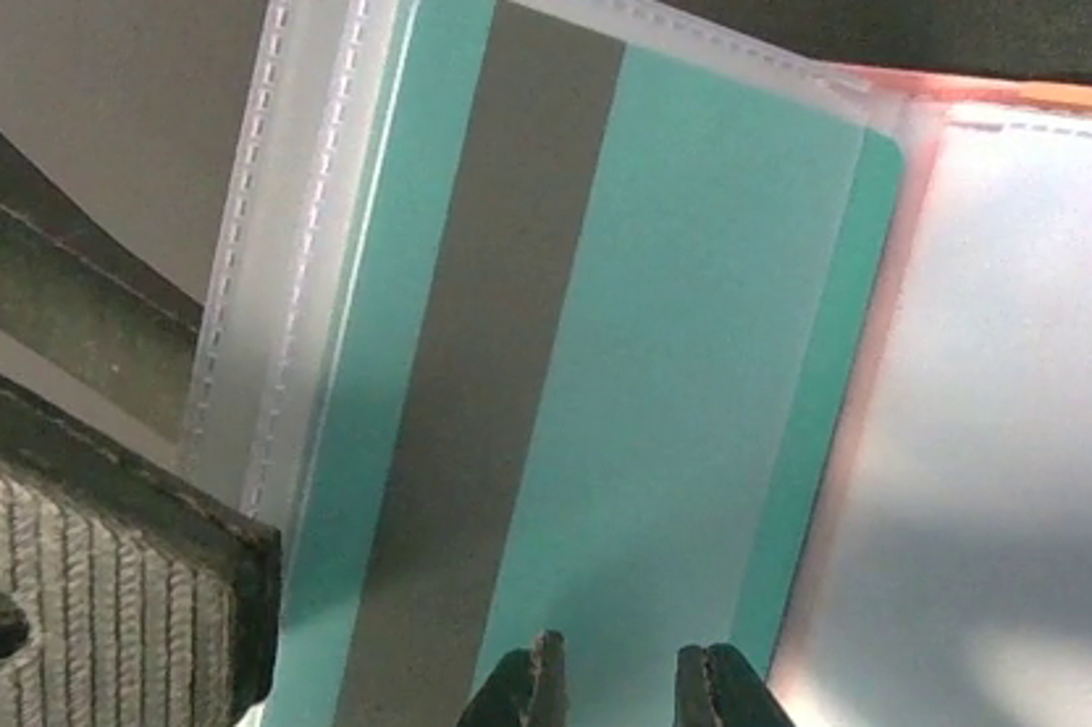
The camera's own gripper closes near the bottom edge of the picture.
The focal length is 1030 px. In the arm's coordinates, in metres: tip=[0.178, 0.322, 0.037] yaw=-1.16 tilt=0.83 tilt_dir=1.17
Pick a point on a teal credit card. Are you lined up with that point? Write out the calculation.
Teal credit card: at (620, 242)
Going straight down, the gripper lands at: (673, 685)
Gap right in the image ≈ 0.007 m (as if seen from straight overhead; perspective puts the point's pixel left of the landing spot)
Gap up in the image ≈ 0.041 m
Image right, in the arm's axes = (cos(yaw), sin(yaw)) = (cos(-1.16), sin(-1.16)) = (0.399, -0.917)
Image up, in the arm's axes = (-sin(yaw), cos(yaw)) = (0.917, 0.399)
Move = gap right · image right + gap up · image up = 0.007 · (0.399, -0.917) + 0.041 · (0.917, 0.399) = (0.040, 0.010) m
Goal = tip + move = (0.178, 0.322) + (0.040, 0.010) = (0.218, 0.332) m
Distance to move = √(0.040² + 0.010²) = 0.041 m
Lined up (within 0.02 m)? 0.041 ≥ 0.02, so no
